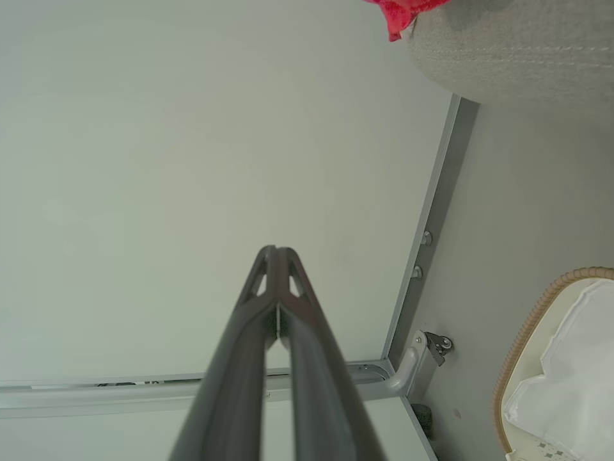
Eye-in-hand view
Depth estimate for the surface at column 523, row 340, please. A rough figure will do.
Answer:
42 centimeters
Depth-wise, the surface at column 176, row 45 or the surface at column 606, row 308: which comes first?
Answer:
the surface at column 606, row 308
Is the surface at column 475, row 184 farther from the camera than the surface at column 290, row 31, or is it the other way around?
Answer:
the surface at column 475, row 184
Distance of the surface at column 38, row 193 from camera < 90 centimeters?
Answer:
yes
distance from camera to the surface at column 530, row 224? A rough figure will do.
Answer:
58 centimeters
Tell me how far it is between the surface at column 176, row 45 and the surface at column 530, row 224. A rough figure will do.
Answer:
68 centimeters
